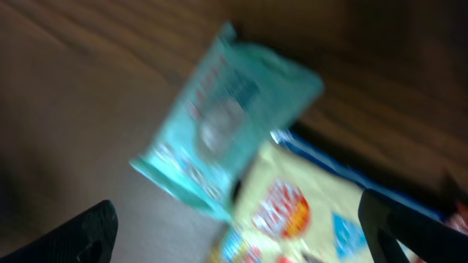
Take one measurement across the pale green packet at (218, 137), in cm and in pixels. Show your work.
Real size ~ 12.1 cm
Endpoints: (177, 198), (276, 53)
Size in the image = sqrt((276 - 177)**2 + (198 - 53)**2) = 176 px
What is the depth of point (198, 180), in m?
0.160
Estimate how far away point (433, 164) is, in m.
0.174
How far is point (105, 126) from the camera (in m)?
0.193
